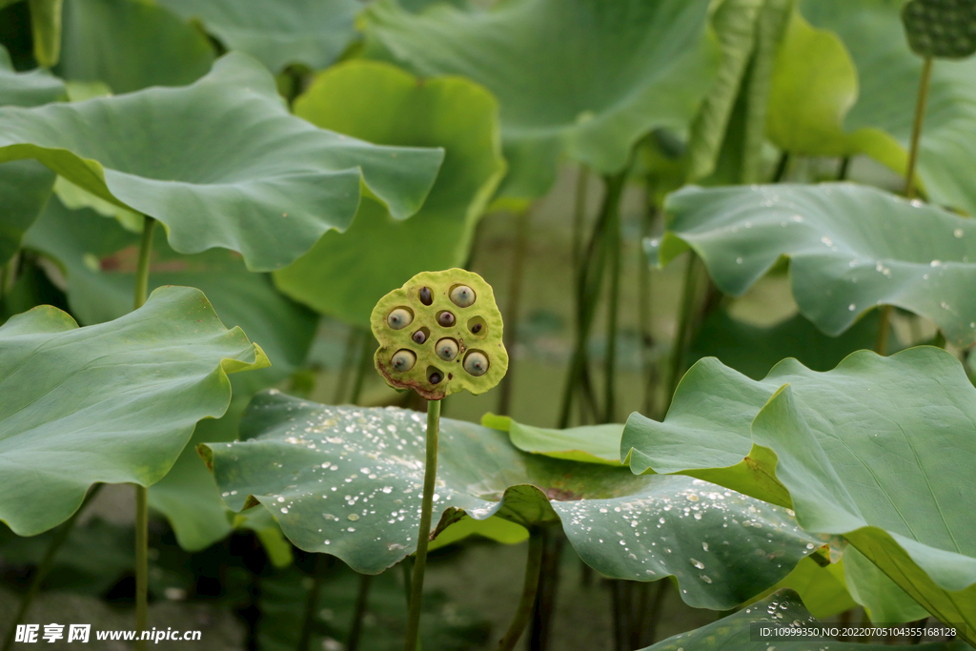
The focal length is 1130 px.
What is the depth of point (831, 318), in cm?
115.0
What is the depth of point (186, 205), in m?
1.090
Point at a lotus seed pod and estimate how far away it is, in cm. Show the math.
Pixel: (449, 332)
Endpoints: (372, 326), (503, 346)
Apparent span = √((503 − 372)² + (346 − 326)²) = 133 px
Actual span ≈ 9.3 cm
Distance = focal length × actual span / apparent span = 1130 × 9.3 / 133 = 79.0 cm
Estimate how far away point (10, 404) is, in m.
0.946
